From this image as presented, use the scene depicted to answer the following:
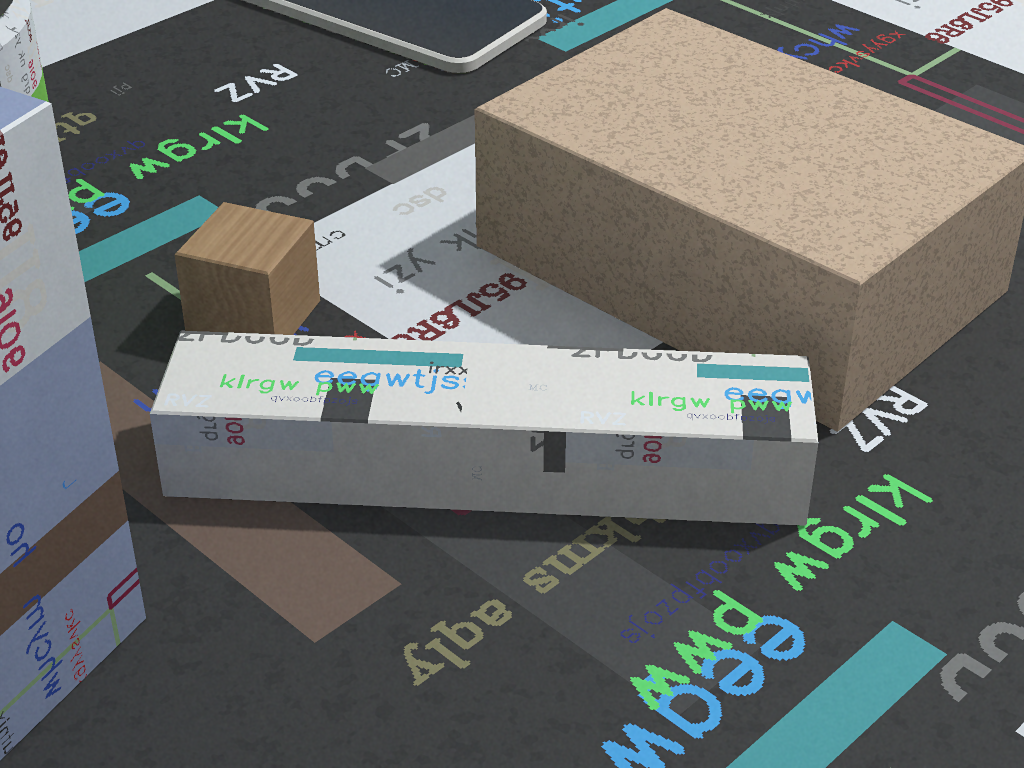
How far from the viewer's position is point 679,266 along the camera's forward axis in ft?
1.995

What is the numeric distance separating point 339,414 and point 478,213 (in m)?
0.155

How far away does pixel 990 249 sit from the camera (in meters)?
0.627

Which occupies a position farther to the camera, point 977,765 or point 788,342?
point 788,342

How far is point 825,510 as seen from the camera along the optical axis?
1.843 feet

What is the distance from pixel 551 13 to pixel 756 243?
1.006ft

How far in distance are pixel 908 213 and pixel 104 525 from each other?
28.6 centimetres

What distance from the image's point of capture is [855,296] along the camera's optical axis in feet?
1.831

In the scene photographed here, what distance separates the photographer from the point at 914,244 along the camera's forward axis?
1.881 feet

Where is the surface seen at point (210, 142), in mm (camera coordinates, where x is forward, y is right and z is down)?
(747, -130, -104)

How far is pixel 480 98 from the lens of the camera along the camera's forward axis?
77.8 centimetres

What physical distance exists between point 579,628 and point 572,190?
0.590 ft

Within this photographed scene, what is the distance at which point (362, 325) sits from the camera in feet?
2.106

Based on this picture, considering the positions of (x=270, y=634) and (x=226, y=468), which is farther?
(x=226, y=468)

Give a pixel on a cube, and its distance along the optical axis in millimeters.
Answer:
[248, 272], 607 millimeters

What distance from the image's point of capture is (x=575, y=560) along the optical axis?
0.543 metres

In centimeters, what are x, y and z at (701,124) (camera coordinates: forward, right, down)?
(63.4, 6.9, -9.5)

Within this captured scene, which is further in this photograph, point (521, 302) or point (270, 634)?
point (521, 302)
